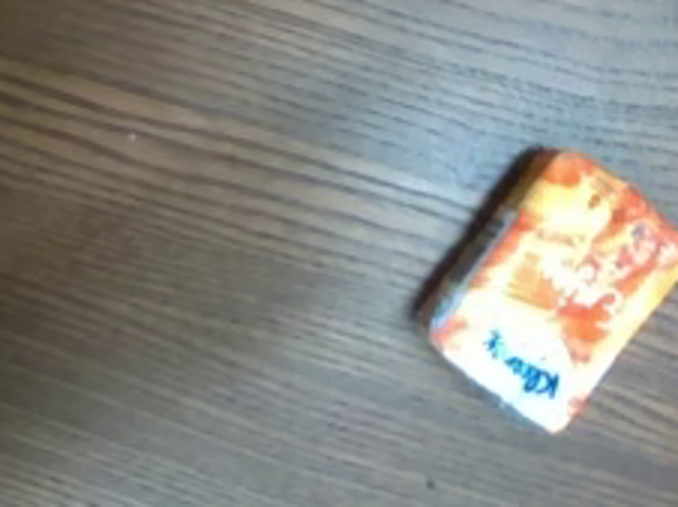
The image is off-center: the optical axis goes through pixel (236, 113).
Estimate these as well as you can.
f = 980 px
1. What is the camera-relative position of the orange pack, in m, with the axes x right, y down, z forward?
0.105, 0.045, 0.303
